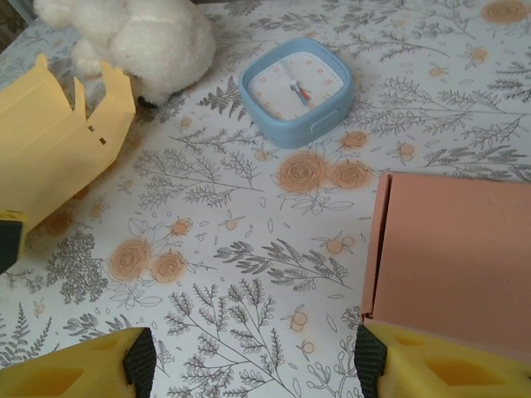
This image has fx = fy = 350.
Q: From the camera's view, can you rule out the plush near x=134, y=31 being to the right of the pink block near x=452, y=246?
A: yes
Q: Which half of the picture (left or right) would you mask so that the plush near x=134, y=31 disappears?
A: left
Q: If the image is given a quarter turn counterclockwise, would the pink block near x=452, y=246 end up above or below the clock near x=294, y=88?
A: above
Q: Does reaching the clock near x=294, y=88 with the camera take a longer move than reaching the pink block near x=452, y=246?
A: yes
